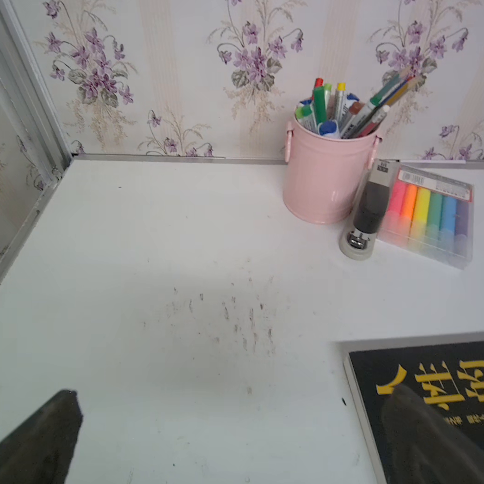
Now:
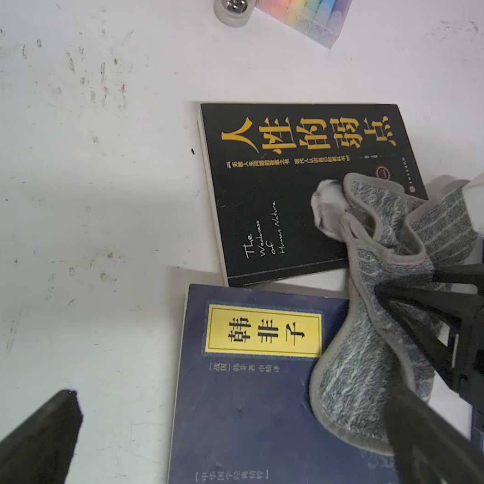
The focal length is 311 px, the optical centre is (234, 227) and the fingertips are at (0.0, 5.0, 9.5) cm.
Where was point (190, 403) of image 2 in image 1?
out of view
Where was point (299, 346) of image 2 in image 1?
out of view
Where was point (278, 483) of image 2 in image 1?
out of view
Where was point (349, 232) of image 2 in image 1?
out of view
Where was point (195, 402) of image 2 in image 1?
out of view
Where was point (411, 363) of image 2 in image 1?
out of view
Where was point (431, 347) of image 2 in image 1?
out of view
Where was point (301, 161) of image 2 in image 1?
[476, 419]
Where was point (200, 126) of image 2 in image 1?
[350, 374]
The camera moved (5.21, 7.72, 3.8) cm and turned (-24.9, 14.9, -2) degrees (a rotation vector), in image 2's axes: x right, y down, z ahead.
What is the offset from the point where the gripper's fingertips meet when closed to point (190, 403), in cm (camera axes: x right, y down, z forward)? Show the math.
Same point in image 1: out of view, so can't triangulate
Depth ≈ 20.9 cm
Right of the camera ≈ -2.9 cm
Down from the camera ≈ 11.1 cm
From the fingertips = (right, down, depth) - fingertips = (-2.9, 11.1, 20.9) - (0.0, 5.0, 9.5) = (-2.9, 6.1, 11.4) cm
If I closed now, would that point be between the fingertips? no
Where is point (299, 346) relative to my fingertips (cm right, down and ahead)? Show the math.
Same point in image 1: out of view, so can't triangulate
Depth ≈ 23.6 cm
Right of the camera ≈ 5.0 cm
Down from the camera ≈ 8.5 cm
From the fingertips = (right, down, depth) - fingertips = (5.0, 8.5, 23.6) - (0.0, 5.0, 9.5) = (5.0, 3.5, 14.1) cm
If I closed now, would that point be between the fingertips? no
